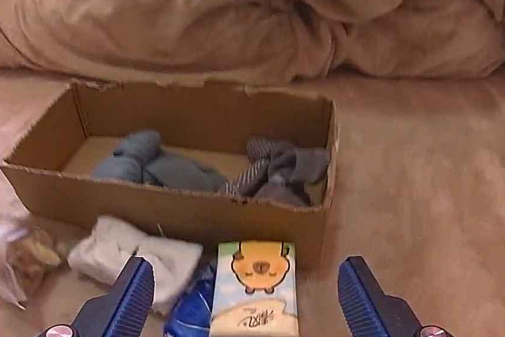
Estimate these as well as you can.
The physical width of the cartoon bear comes out to 0.034 m.
The distance from the camera to the cartoon bear is 0.208 m.
